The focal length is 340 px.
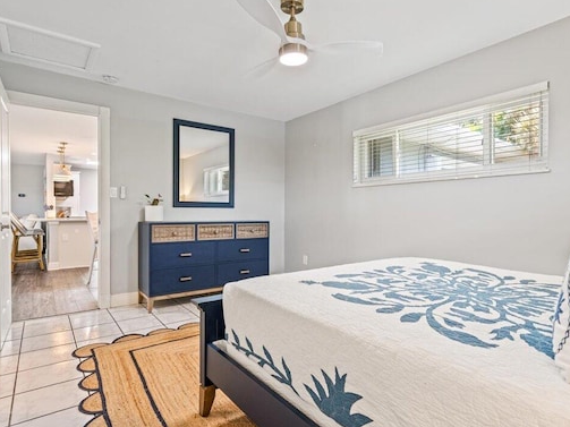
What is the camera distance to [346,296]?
133 cm

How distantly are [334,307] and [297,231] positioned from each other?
347cm

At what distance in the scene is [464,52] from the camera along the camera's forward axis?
2.75m

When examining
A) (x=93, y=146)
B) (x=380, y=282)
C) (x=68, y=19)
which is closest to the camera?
(x=380, y=282)

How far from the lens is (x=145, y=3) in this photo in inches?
86.0

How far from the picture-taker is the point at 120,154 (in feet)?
11.8

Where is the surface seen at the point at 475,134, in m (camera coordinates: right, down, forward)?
(1.60, -0.67, 2.80)

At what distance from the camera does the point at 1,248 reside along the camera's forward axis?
2508 mm

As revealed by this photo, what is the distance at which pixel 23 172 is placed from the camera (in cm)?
943

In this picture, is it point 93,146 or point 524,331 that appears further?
point 93,146

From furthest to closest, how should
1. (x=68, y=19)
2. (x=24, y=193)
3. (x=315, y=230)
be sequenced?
1. (x=24, y=193)
2. (x=315, y=230)
3. (x=68, y=19)

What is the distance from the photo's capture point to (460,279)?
171 cm

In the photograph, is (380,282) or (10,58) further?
(10,58)

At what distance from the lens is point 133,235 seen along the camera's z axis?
3.69 m

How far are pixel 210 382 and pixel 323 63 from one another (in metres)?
2.63

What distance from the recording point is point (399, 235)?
3.33 m

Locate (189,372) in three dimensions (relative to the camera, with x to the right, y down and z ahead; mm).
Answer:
(-580, 972, 2117)

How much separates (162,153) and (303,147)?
179cm

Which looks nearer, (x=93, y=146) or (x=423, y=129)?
(x=423, y=129)

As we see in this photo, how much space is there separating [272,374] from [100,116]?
3276mm

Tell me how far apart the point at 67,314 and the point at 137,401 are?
79.5 inches

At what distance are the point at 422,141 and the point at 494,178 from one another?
0.78m

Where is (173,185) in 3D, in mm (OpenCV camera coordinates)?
(-1270, -328, 3932)
